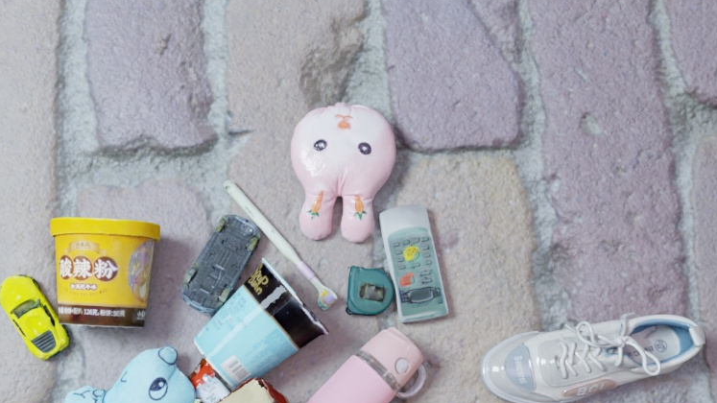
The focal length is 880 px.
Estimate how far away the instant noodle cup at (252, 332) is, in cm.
96.5
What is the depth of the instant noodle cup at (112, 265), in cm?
96.1
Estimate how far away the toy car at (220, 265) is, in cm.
100.2
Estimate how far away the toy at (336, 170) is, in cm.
101.2
